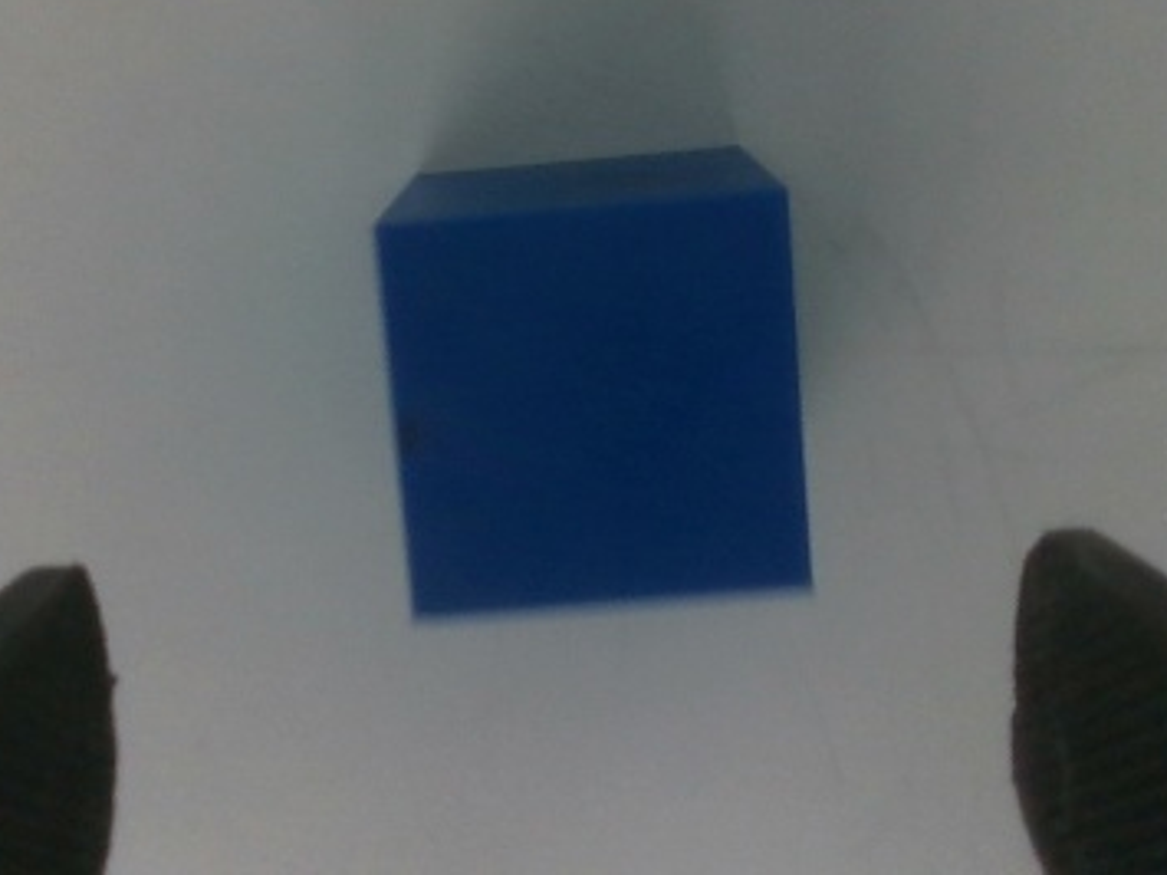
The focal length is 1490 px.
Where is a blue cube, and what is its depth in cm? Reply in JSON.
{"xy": [590, 337], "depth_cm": 17.0}
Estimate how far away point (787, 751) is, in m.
0.23
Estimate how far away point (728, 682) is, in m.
0.23
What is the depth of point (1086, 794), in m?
0.11
